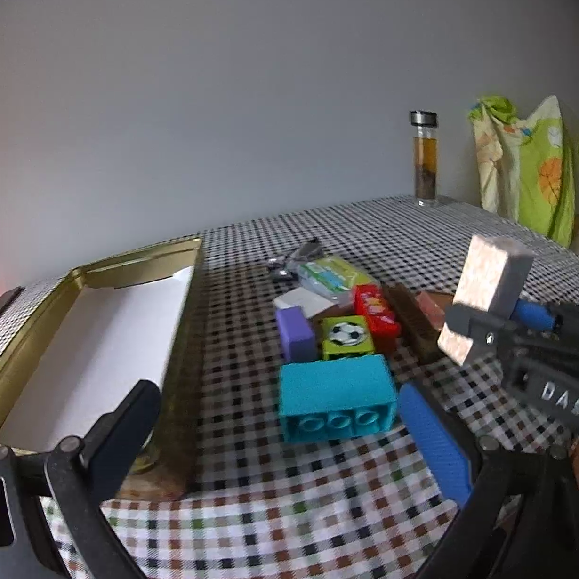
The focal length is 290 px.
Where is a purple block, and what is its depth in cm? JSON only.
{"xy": [296, 334], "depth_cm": 18.1}
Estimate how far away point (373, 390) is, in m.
0.143
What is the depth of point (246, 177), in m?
0.532
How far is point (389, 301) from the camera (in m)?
0.238
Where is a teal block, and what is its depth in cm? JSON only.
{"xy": [343, 398], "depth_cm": 14.2}
